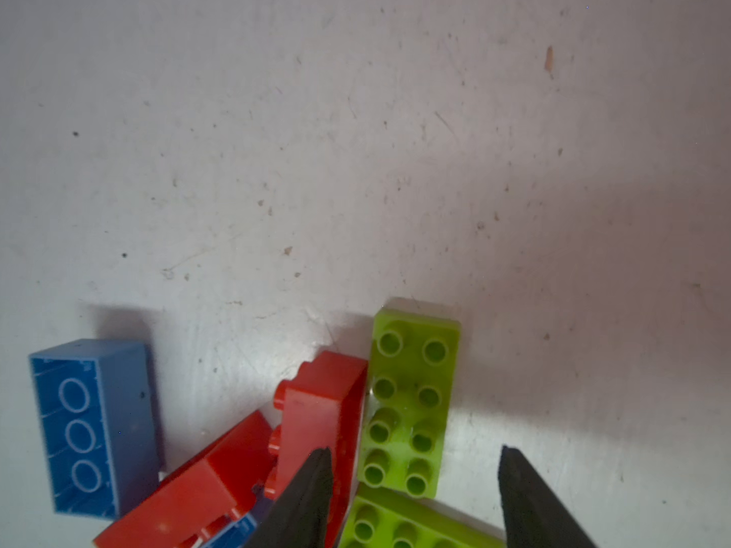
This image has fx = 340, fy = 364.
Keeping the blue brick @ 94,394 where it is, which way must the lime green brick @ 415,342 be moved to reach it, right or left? left
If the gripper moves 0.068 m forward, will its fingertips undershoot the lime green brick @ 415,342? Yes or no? no
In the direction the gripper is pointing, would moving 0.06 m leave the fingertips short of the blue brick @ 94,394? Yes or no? no
